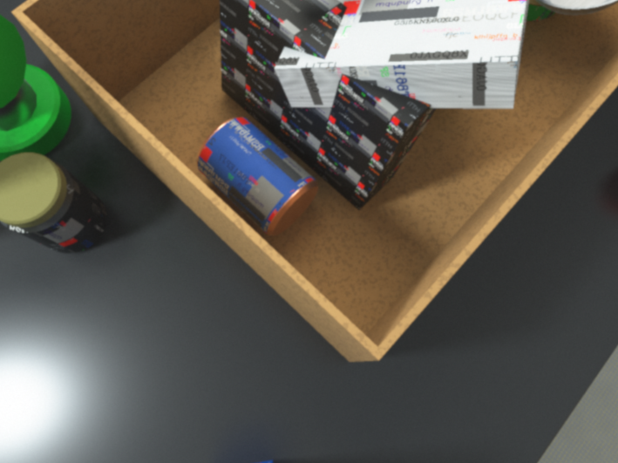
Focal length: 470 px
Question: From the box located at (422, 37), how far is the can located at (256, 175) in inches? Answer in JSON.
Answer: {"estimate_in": 7.4}

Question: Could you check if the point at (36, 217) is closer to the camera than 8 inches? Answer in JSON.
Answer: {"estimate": false}

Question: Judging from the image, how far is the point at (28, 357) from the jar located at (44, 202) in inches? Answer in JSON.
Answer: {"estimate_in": 6.9}

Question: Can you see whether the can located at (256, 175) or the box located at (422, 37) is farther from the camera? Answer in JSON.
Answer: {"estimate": "can"}

